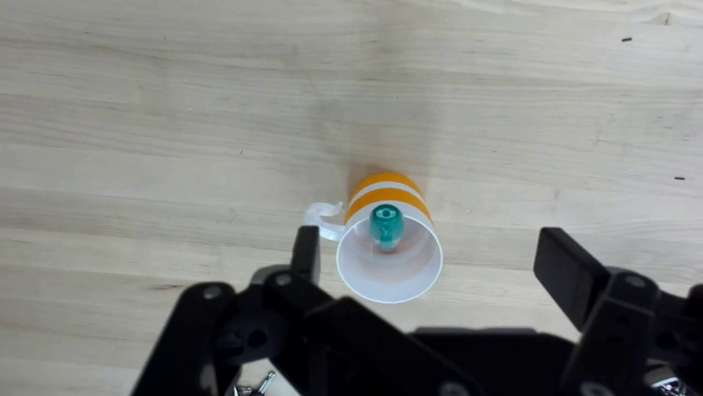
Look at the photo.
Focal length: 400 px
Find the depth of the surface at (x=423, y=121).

31.9cm.

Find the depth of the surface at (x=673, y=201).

33.6cm.

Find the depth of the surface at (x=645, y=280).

11.6cm.

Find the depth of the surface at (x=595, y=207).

34.3cm.

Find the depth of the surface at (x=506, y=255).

36.7cm.

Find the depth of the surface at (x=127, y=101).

32.4cm.

